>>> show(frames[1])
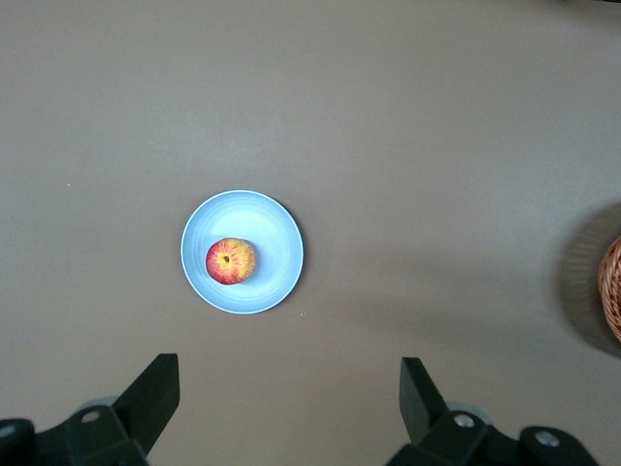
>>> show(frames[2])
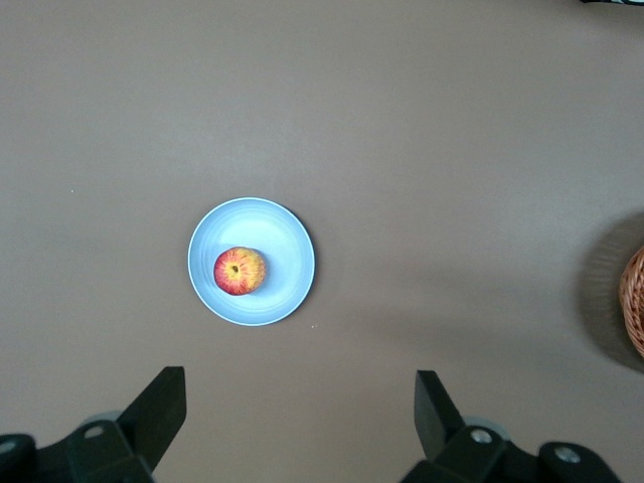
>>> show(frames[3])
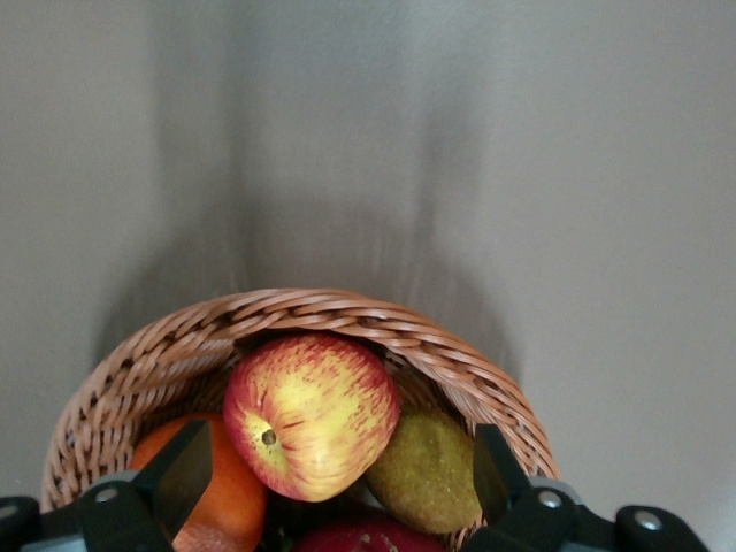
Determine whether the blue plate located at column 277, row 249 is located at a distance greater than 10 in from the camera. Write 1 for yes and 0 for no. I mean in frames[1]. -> 1
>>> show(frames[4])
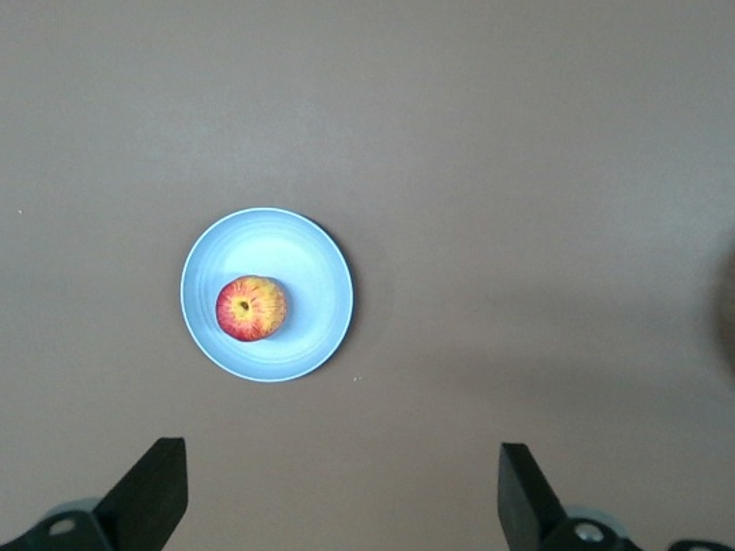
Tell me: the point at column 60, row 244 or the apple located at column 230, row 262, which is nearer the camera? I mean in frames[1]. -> The apple located at column 230, row 262
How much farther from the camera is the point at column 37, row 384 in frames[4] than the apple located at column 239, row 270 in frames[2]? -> 4.3 in
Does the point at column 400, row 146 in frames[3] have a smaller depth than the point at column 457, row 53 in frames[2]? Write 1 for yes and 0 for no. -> 1
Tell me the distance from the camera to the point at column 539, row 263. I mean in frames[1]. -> 23.0 in
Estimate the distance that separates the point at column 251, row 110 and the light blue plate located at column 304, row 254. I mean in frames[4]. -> 6.9 in
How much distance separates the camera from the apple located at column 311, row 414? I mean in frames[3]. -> 6.5 in
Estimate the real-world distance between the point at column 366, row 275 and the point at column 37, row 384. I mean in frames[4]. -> 17.2 in
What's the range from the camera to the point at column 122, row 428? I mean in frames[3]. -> 8.2 in
